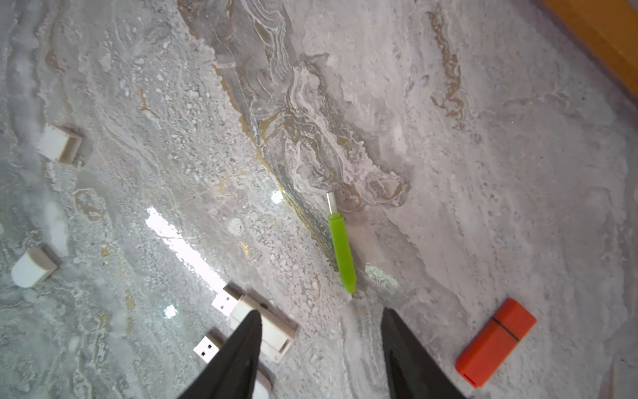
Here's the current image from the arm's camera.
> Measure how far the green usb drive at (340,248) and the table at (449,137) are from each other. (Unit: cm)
9.5 cm.
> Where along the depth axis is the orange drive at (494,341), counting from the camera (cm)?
13.7 cm.
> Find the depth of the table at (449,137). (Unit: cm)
14.1 cm.
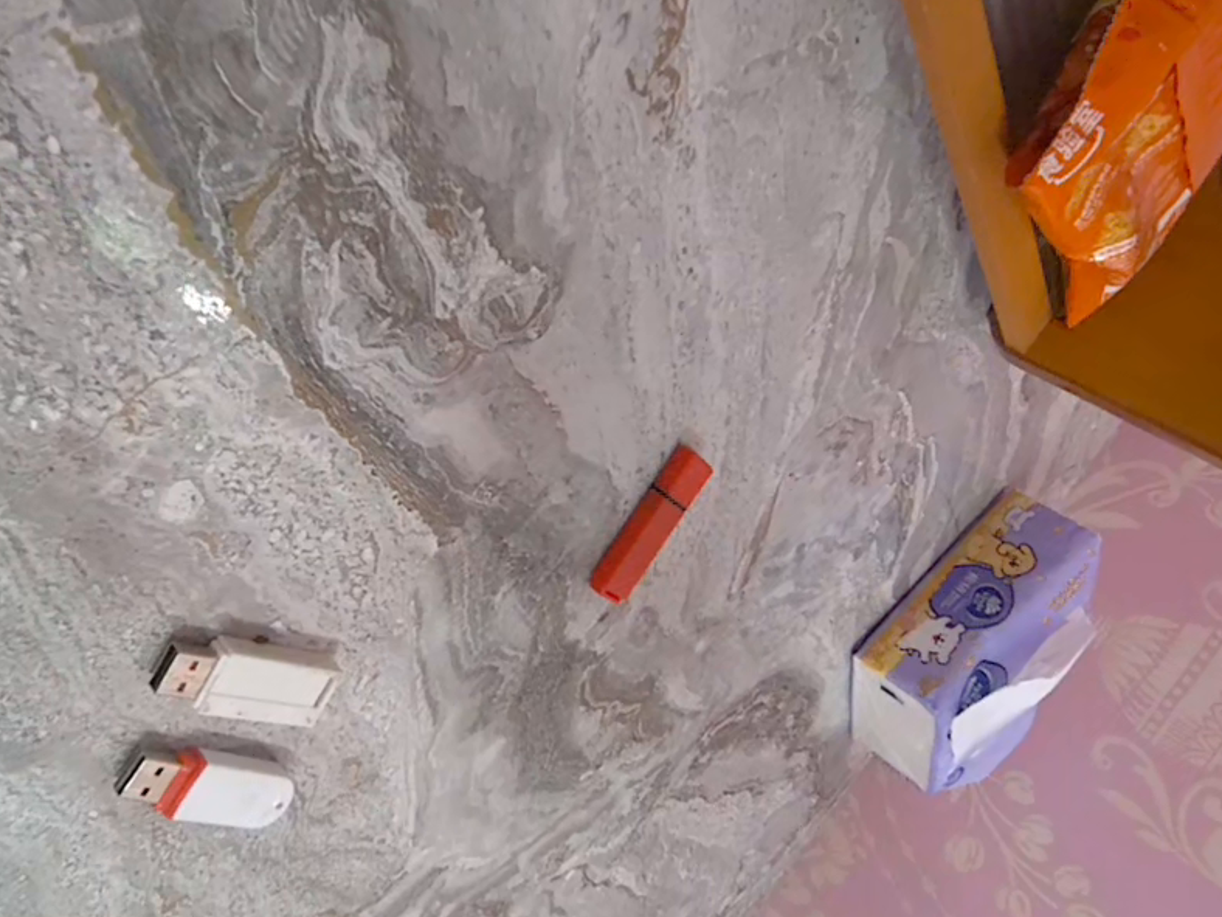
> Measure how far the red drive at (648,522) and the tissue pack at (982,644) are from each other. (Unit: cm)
27.8 cm.
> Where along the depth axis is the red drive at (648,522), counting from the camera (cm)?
35.0 cm.
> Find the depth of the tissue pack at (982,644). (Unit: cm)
53.3 cm.
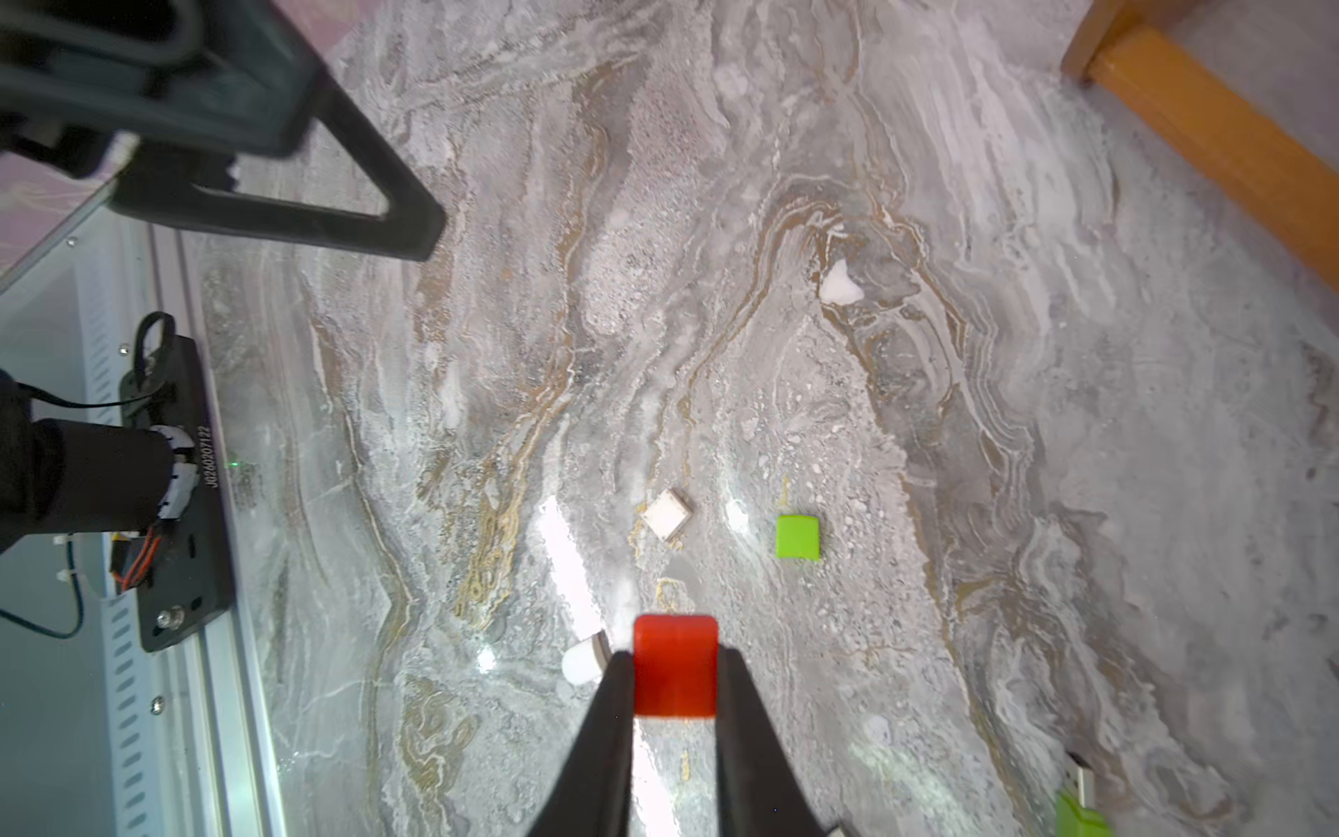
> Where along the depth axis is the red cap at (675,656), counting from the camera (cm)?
9.0 cm.
